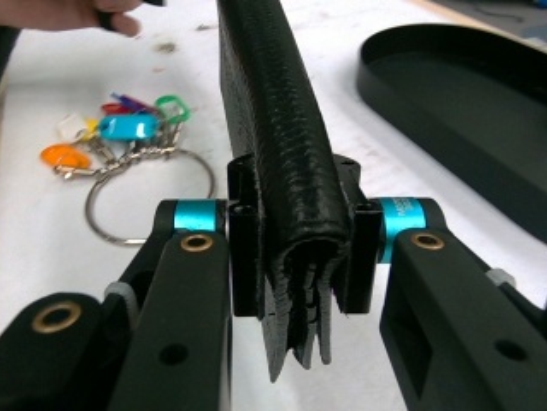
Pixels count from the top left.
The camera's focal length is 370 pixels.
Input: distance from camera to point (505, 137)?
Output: 292 millimeters
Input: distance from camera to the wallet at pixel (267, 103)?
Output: 105 millimeters
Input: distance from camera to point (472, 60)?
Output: 377 millimeters
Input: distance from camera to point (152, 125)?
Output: 276 millimeters
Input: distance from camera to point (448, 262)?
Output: 70 millimeters
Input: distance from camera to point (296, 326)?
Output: 101 millimeters
